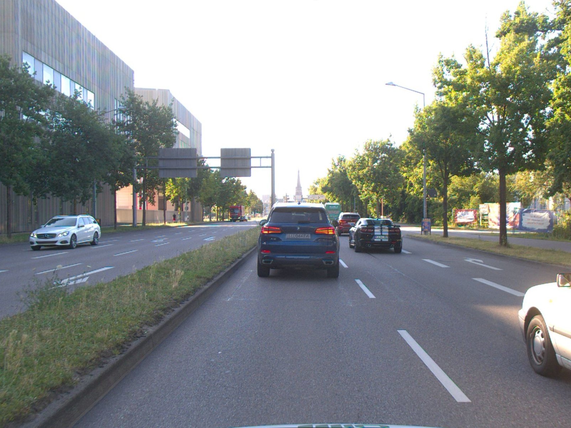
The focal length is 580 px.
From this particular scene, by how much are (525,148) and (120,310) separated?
1986 centimetres

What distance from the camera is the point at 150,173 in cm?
6559

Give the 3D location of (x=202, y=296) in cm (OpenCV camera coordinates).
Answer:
(-138, 131, 971)

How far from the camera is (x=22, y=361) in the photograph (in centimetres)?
481

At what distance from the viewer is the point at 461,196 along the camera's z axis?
66146mm

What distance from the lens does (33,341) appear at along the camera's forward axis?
5.56m

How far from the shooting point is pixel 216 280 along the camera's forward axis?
1175 cm

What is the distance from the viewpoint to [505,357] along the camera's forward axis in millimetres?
6177

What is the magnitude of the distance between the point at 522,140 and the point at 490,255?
15.7 feet

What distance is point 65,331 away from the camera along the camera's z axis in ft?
19.6

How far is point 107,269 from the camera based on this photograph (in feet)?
52.2

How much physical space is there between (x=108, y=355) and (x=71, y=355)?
31cm

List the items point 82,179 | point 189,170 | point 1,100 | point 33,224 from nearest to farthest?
point 1,100 → point 82,179 → point 33,224 → point 189,170

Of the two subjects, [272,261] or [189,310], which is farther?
[272,261]

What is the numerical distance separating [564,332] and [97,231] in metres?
27.7

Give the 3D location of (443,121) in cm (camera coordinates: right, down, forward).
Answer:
(700, -393, 2524)

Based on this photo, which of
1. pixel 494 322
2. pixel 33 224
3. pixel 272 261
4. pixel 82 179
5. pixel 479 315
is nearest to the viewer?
pixel 494 322

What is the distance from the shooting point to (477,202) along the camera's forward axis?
61732mm

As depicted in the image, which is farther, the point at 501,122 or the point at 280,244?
the point at 501,122

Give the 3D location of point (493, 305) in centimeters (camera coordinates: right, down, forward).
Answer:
(359, 150, 980)

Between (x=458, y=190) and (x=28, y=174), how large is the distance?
46.4 m

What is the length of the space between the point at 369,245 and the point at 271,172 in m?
40.4

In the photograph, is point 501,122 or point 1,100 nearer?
point 501,122
